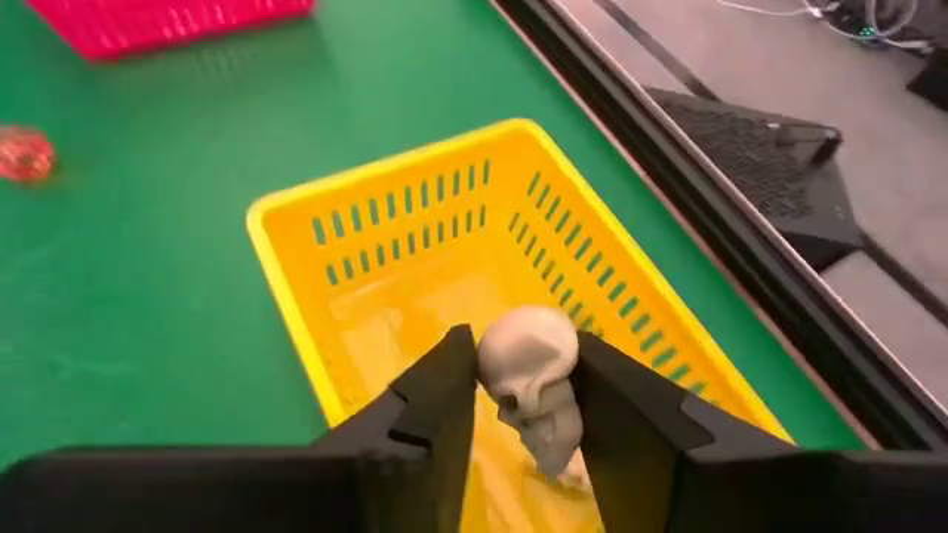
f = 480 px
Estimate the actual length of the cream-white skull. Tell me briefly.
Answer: Maybe 3.1 cm.
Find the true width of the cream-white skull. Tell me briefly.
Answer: Roughly 1.6 cm.
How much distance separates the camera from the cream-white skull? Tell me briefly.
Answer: Looks like 9.1 cm.
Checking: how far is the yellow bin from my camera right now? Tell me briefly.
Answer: 21.9 cm or so.
